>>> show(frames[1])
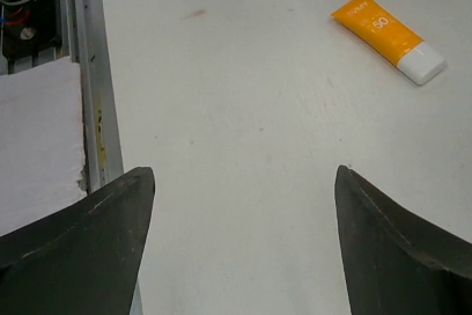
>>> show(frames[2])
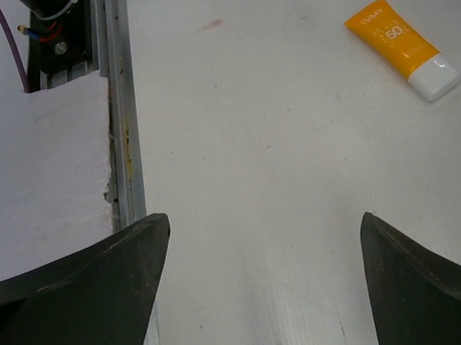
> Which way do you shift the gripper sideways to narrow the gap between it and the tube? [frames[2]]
right
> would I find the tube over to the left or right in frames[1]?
right
